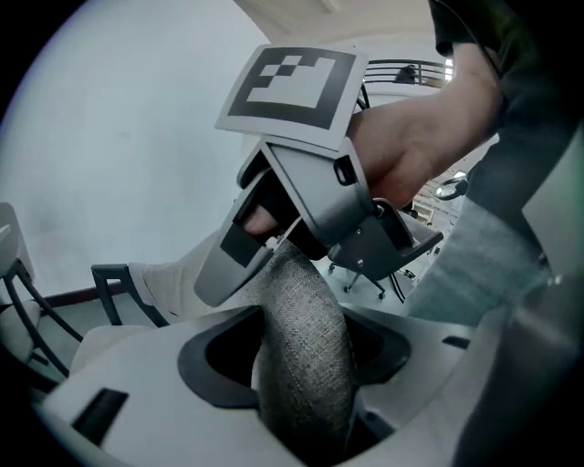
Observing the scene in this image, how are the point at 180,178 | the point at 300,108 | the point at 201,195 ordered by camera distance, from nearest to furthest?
the point at 300,108, the point at 180,178, the point at 201,195

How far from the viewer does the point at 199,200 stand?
83.9 cm

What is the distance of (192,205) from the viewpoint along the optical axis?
32.17 inches

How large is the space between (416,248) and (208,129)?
1120mm

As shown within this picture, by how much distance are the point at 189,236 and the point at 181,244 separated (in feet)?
0.286

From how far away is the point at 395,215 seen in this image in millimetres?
92

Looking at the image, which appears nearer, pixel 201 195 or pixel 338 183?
pixel 338 183

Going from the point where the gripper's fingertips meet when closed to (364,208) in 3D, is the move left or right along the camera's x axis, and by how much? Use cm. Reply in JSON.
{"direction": "right", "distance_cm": 2.9}

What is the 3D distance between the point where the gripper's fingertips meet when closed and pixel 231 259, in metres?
0.067

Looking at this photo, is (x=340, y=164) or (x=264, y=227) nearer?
(x=340, y=164)

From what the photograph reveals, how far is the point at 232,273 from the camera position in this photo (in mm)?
88

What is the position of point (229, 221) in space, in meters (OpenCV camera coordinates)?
(-0.041, -0.009, 0.082)

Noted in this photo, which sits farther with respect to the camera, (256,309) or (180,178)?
(180,178)

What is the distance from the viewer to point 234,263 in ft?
0.285

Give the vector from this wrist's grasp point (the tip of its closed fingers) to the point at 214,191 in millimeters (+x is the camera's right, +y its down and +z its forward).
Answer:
(-594, -370, 791)

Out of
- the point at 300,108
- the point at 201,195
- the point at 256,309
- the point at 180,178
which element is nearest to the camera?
the point at 300,108

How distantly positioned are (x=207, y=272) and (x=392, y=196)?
0.502 ft

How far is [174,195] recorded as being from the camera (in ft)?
2.294

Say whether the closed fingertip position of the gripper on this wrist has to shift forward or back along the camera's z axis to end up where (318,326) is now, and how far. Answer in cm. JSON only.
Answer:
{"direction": "back", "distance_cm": 4.7}

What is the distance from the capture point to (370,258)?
9.8 centimetres

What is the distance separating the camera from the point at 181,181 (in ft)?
2.292

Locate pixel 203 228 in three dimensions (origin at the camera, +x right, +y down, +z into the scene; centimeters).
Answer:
(-69.6, -5.1, 94.1)

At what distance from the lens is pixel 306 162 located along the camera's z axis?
2.50 inches

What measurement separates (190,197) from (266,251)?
101.6cm

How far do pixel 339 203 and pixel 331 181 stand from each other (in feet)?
0.039

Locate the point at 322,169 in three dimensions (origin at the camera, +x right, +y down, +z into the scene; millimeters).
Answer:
(13, -32, 63)

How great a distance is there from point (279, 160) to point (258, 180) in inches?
0.70
